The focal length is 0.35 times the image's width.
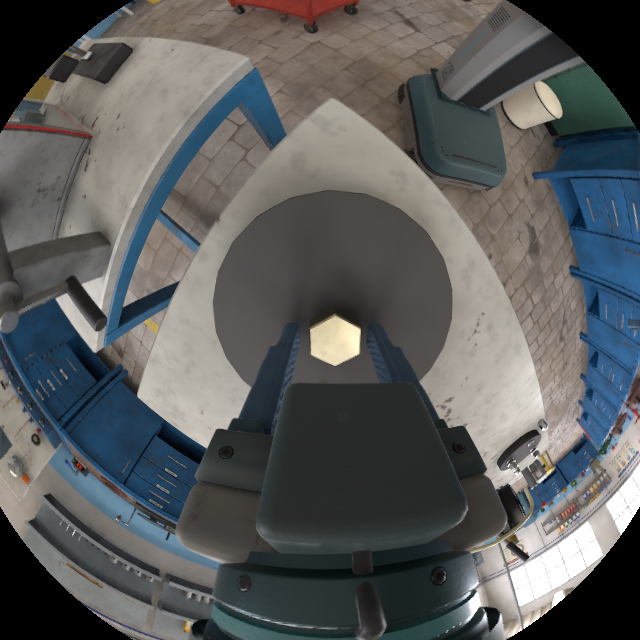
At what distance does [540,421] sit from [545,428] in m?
0.026

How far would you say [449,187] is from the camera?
86.6 cm

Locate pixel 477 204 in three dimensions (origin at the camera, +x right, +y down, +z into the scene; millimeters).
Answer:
(852, -625, 883)

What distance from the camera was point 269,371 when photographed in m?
0.106

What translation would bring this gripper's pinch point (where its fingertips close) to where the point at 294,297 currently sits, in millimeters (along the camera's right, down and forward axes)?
(-30, -27, 2)

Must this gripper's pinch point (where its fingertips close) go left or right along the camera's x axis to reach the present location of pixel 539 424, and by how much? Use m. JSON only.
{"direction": "right", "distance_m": 0.555}

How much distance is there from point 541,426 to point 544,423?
0.036 feet

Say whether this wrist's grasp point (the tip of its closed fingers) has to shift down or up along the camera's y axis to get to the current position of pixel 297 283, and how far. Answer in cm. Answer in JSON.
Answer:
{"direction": "up", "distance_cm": 3.7}

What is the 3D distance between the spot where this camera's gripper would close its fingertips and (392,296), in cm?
5.4

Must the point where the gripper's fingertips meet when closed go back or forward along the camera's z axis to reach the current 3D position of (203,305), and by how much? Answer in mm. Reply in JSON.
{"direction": "forward", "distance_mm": 68}

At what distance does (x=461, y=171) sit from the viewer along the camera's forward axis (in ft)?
2.134

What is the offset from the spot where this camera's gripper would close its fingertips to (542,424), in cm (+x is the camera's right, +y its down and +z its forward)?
(55.5, 25.6, 14.9)

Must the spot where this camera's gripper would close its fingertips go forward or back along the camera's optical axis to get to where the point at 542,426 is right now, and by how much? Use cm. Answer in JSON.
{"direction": "forward", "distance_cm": 14.6}

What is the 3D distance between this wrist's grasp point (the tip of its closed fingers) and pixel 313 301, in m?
0.029

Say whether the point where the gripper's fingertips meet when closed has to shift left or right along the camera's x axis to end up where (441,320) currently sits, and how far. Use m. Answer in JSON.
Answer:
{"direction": "right", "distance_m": 0.095}

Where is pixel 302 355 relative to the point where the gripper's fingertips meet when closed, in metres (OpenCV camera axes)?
(-0.025, 0.021, 0.021)

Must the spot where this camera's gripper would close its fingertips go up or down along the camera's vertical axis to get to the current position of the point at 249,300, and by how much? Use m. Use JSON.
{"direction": "up", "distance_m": 0.025}

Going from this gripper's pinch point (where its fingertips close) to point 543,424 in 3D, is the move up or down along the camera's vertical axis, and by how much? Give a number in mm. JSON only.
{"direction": "down", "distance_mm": 255}

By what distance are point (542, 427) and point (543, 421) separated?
17 millimetres

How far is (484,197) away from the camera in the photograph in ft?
2.834
